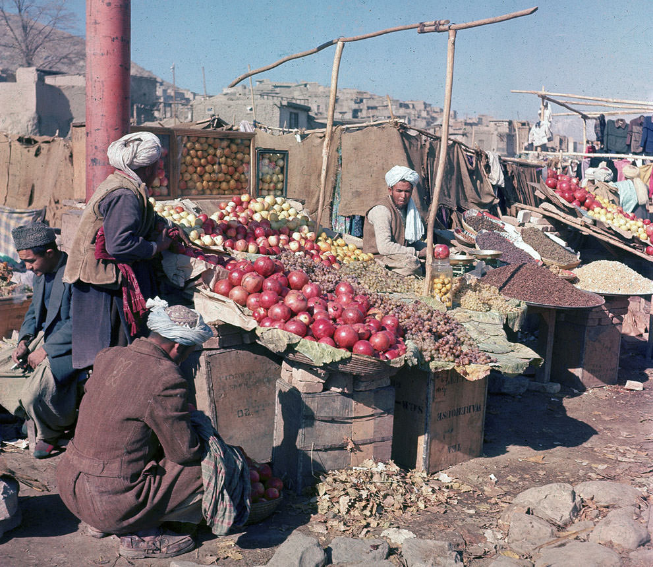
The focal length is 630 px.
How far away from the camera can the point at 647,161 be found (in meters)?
15.9

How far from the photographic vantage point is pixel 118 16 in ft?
15.7

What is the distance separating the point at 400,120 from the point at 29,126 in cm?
1422

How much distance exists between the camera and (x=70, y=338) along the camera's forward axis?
389 cm

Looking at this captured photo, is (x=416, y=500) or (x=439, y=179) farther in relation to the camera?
(x=439, y=179)

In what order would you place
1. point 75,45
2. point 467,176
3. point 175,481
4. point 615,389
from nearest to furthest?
point 175,481
point 615,389
point 467,176
point 75,45

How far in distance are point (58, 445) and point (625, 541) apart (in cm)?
347

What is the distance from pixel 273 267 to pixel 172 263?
702mm

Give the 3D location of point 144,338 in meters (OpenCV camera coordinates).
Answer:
(-0.83, 0.25, 2.88)

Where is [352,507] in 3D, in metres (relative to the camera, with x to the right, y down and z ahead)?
(0.15, 1.28, 3.59)

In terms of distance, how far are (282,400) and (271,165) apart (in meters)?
3.57

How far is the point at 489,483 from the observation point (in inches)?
166

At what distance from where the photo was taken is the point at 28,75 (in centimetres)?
1838

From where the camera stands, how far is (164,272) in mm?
4336

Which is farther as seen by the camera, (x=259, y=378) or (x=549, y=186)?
(x=549, y=186)

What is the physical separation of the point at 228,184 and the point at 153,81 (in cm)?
2123

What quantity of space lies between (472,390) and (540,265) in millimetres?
2639

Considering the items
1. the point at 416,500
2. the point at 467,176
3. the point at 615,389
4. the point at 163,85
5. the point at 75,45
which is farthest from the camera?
the point at 163,85

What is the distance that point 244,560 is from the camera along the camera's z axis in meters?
3.06

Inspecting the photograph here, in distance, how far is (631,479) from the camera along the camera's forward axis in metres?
4.42

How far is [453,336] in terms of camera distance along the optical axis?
4.16 metres

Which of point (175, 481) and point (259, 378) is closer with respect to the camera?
point (175, 481)

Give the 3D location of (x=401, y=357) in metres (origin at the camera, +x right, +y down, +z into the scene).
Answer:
(0.45, 0.44, 3.77)
